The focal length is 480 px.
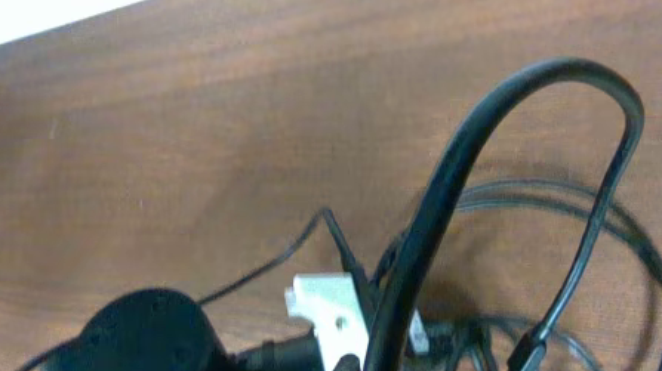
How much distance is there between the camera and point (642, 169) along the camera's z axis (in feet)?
0.995

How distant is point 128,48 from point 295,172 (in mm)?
358

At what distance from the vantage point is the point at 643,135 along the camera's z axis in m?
0.309

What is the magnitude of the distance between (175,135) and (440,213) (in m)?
0.525

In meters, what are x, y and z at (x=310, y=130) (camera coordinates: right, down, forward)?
(-0.018, -0.051, 0.464)

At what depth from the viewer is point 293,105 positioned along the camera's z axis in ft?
1.592

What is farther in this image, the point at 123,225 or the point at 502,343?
the point at 123,225

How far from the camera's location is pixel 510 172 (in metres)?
0.351

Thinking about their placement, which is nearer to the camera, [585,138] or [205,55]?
[585,138]

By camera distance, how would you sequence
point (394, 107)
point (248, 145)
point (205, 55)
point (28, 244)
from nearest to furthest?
point (394, 107) < point (248, 145) < point (205, 55) < point (28, 244)

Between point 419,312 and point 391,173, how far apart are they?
0.118 m

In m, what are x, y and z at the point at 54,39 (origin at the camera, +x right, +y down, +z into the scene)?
(-0.421, -0.223, 0.786)

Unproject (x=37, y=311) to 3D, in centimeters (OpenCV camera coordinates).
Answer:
(-35.4, 15.3, 60.4)

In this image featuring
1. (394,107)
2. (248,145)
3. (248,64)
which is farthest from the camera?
(248,64)

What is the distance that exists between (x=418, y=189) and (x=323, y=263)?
103mm

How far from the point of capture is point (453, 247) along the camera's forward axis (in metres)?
0.356

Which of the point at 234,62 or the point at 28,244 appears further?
the point at 28,244

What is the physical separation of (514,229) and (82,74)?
0.636 meters

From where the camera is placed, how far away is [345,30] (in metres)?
0.478

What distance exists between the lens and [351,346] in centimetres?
22.6

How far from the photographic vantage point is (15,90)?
80.4 cm

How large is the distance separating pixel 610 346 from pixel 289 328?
0.814ft

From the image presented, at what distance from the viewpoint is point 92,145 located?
64.9 centimetres
